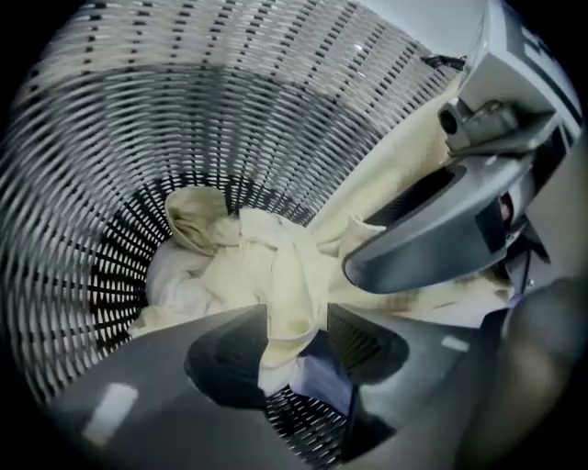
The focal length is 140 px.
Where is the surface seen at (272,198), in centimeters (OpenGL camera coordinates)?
(-3.7, 6.2, -21.9)

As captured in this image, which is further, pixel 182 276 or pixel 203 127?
pixel 182 276

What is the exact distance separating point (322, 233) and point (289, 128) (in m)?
0.16

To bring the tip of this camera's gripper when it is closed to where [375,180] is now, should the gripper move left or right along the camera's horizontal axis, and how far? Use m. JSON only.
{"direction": "right", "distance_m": 0.094}

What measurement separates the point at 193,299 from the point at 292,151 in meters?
0.23

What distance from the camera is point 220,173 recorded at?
6.81 inches

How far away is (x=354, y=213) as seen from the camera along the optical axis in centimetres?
18.2

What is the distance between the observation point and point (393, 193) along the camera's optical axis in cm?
14.5

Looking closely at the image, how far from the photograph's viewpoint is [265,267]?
0.17 m

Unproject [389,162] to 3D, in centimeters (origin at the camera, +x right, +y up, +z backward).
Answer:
(11.5, 9.1, -13.8)

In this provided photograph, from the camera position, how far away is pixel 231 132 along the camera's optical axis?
135mm

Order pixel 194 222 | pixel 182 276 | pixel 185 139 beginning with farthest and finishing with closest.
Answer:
pixel 194 222, pixel 182 276, pixel 185 139

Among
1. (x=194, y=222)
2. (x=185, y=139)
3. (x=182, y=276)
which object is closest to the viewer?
(x=185, y=139)

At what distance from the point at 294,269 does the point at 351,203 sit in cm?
11.9

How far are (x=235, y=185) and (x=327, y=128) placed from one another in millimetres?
152

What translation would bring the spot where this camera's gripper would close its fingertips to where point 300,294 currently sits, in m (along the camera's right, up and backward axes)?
(-0.001, -0.015, -0.046)

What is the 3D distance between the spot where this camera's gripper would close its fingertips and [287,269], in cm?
6.1

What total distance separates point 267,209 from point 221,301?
0.16 m

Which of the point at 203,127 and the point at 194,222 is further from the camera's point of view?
the point at 194,222

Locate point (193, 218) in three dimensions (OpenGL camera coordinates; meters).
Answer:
(-0.151, 0.028, -0.177)

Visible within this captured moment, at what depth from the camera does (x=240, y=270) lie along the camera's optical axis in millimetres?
167

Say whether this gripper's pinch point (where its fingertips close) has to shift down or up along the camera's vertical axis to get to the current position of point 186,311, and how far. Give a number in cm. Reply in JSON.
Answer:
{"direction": "down", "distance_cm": 3.7}

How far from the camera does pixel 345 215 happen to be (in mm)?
191

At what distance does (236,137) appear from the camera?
0.14m

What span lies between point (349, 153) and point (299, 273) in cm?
16.4

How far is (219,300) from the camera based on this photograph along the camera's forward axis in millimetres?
151
